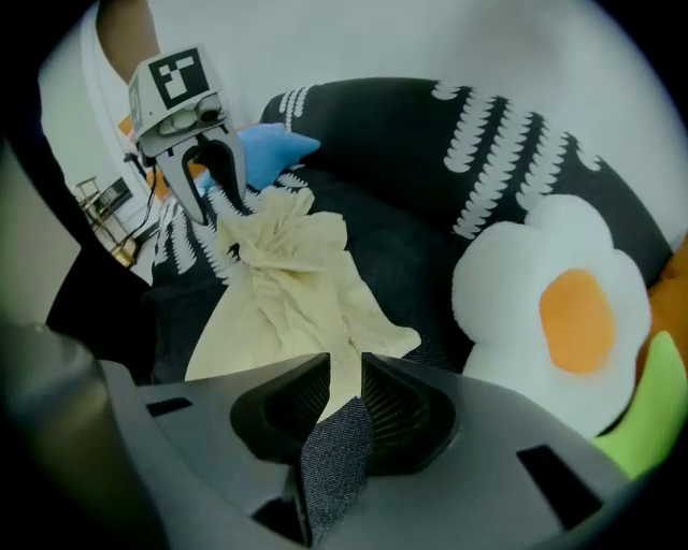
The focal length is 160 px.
I want to know how far pixel (466, 167) is from the shorts @ (285, 279). A rough figure will do. Don't use digits.
thirty-three centimetres
I want to know how far pixel (372, 344) is from pixel (355, 249). A rough figure will do. Don't use digits.
fifteen centimetres
I want to know how far pixel (258, 265) is from pixel (315, 242). A rough figure will do. Don't use digits.
nine centimetres
I want to know how far pixel (454, 160) is from pixel (471, 220). A rough figure will do. Don't use digits.
eleven centimetres
